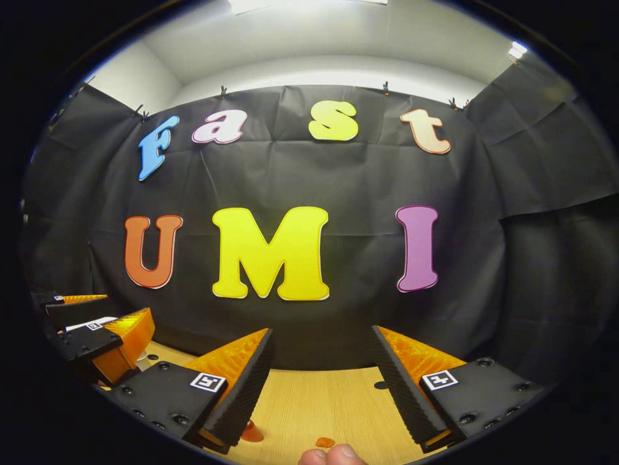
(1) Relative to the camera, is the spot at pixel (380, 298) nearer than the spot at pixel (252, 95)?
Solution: Yes
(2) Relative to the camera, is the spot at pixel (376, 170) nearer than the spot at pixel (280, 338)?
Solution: No
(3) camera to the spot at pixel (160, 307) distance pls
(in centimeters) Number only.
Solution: 53.6
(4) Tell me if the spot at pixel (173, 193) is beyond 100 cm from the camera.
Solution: No
